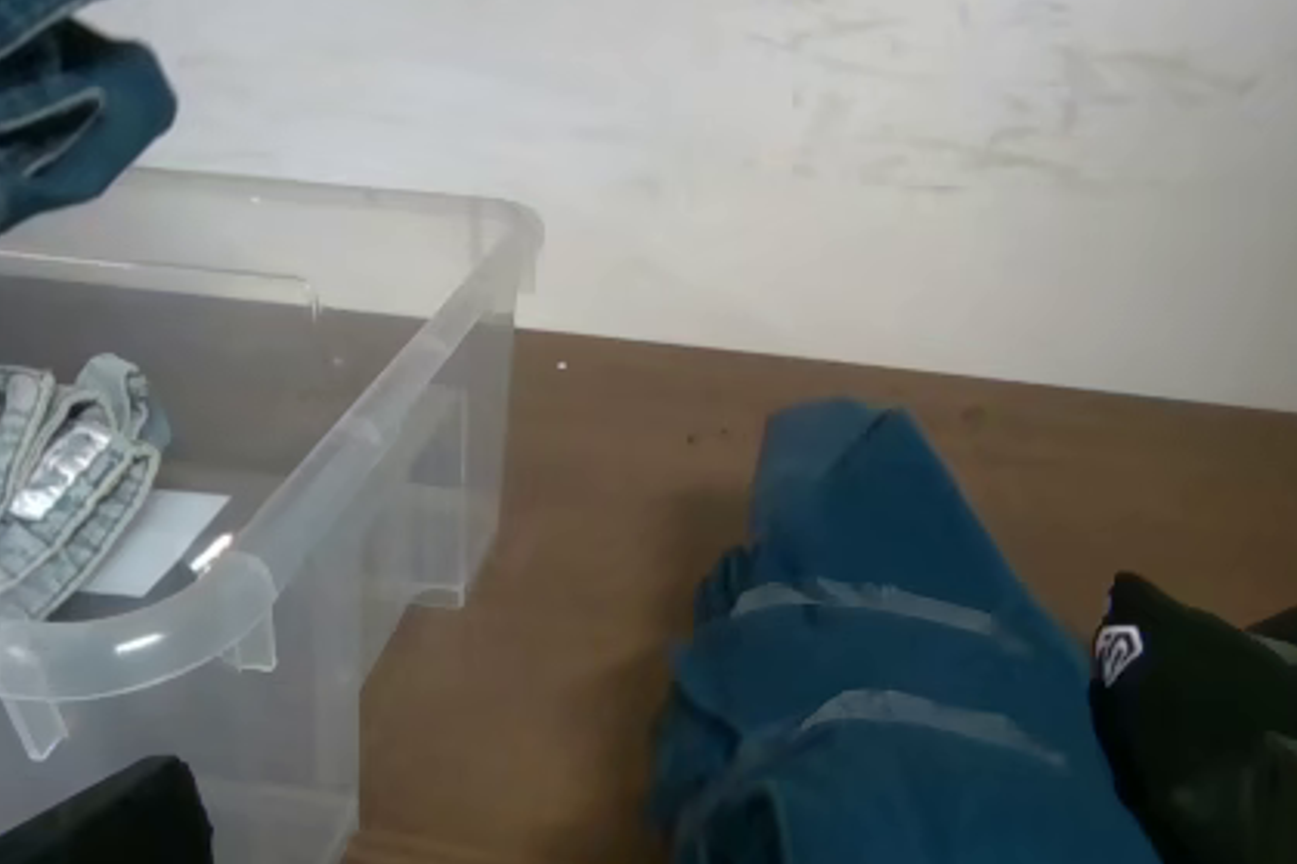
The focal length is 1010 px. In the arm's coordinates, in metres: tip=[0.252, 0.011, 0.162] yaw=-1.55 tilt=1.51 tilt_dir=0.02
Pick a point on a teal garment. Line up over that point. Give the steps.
Teal garment: at (917, 862)
Where the gripper would land: below the picture
Error right in the picture ~ 0.052 m
Error up in the picture ~ 0.070 m
Picture right, in the arm's axes = (cos(yaw), sin(yaw)) = (cos(-1.55), sin(-1.55)) = (0.021, -1.000)
Picture up, in the arm's axes = (-sin(yaw), cos(yaw)) = (1.000, 0.021)
Move = error right * picture right + error up * picture up = 0.052 * (0.021, -1.000) + 0.070 * (1.000, 0.021) = (0.071, -0.051) m
Goal = tip + move = (0.252, 0.011) + (0.071, -0.051) = (0.323, -0.040) m
Length of the move = sqrt(0.071**2 + (-0.051)**2) = 0.087 m
Lined up before moving (within 0.02 m)? 0.087 >= 0.02, so no
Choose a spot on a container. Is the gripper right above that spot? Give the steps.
Container: at (304, 305)
Where the gripper would land: below the picture
Error right in the picture ~ -0.157 m
Error up in the picture ~ 0.332 m
Picture right, in the arm's axes = (cos(yaw), sin(yaw)) = (cos(-1.55), sin(-1.55)) = (0.021, -1.000)
Picture up, in the arm's axes = (-sin(yaw), cos(yaw)) = (1.000, 0.021)
Move = error right * picture right + error up * picture up = -0.157 * (0.021, -1.000) + 0.332 * (1.000, 0.021) = (0.329, 0.164) m
Goal = tip + move = (0.252, 0.011) + (0.329, 0.164) = (0.581, 0.175) m
Length of the move = sqrt(0.329**2 + 0.164**2) = 0.368 m
Lined up (within 0.02 m)? 0.368 >= 0.02, so no
